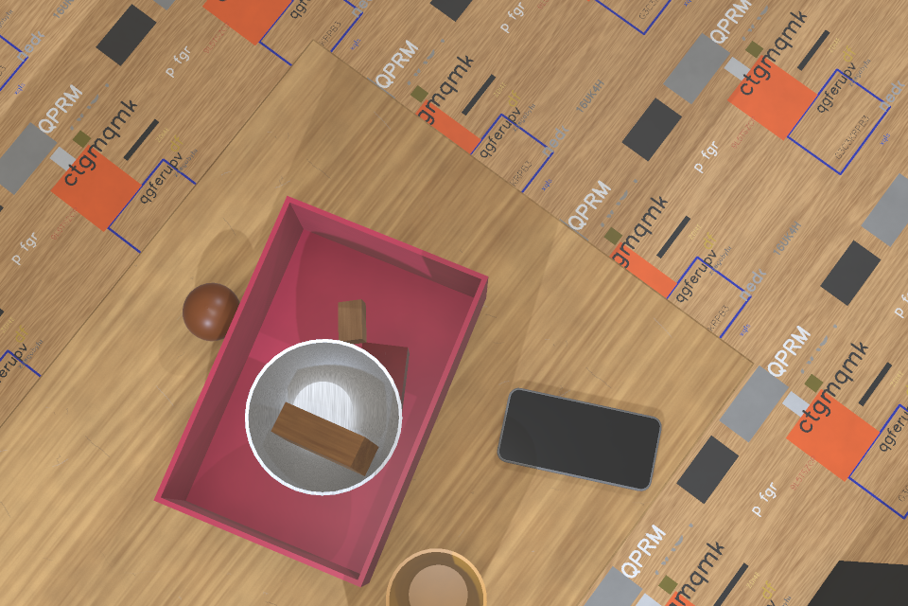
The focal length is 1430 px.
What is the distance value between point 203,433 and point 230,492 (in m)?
0.077

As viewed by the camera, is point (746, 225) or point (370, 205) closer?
point (370, 205)

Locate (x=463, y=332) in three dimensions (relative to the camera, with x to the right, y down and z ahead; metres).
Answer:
(0.009, 0.027, 1.296)

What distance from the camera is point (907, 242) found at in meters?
2.259

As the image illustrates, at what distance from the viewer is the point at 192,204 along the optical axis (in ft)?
4.722

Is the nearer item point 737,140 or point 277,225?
point 277,225

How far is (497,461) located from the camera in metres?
1.396

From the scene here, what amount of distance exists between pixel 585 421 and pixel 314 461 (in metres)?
0.267

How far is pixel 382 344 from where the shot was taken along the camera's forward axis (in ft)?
4.634

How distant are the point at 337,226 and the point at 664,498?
1.029 m

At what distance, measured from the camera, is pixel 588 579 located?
1.378 meters

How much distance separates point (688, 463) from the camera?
2.205m

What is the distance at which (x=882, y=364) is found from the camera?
222.9 cm

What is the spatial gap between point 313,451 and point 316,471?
0.147ft

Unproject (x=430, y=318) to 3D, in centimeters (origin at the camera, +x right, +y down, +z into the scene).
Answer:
(-2.3, 1.5, 141.6)

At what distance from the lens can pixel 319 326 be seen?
1416 millimetres

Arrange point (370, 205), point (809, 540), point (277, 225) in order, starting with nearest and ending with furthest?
point (277, 225), point (370, 205), point (809, 540)
